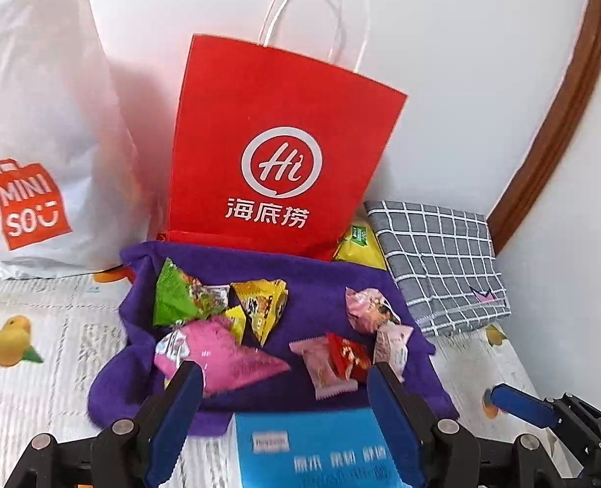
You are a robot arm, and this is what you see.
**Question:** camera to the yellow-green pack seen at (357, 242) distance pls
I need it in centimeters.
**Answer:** Approx. 44.2 cm.

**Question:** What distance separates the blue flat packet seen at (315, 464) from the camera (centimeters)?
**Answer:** Approx. 16.8 cm.

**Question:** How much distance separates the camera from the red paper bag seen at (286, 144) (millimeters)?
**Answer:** Approx. 294 mm.

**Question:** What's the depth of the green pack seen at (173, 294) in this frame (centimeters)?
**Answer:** Approx. 24.7 cm.

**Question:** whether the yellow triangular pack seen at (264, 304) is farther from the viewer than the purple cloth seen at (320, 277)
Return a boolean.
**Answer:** False

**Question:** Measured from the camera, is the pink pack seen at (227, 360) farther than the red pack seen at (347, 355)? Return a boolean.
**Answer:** False

